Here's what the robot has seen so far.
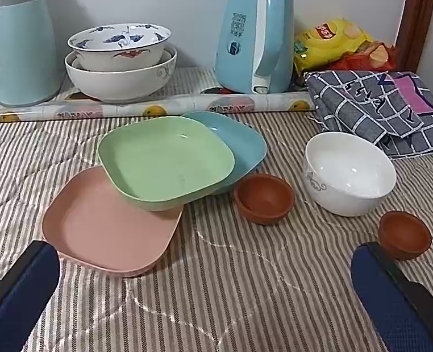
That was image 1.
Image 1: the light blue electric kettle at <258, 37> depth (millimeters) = 535
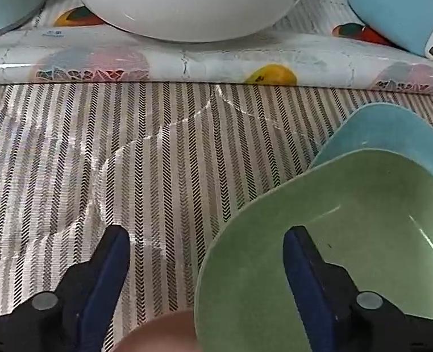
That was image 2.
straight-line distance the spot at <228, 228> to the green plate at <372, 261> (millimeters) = 80
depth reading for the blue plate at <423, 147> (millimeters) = 214
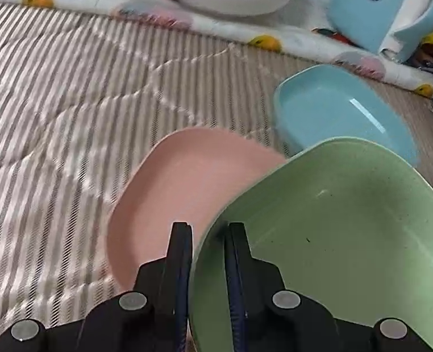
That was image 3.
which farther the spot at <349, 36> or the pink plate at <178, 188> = spot at <349, 36>
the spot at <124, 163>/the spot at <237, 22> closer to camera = spot at <124, 163>
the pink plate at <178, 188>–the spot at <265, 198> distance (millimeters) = 101
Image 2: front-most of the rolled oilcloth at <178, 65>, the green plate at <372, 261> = green plate
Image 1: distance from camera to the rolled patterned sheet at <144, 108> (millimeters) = 533
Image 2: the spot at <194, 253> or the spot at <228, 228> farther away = spot at <194, 253>
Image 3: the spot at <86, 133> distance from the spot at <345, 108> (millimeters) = 249
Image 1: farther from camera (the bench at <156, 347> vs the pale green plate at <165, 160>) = pale green plate
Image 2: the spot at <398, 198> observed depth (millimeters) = 157
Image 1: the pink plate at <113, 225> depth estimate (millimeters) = 375
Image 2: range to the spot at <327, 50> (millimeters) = 238
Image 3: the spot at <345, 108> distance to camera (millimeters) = 336
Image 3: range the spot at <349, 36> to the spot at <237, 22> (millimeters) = 180
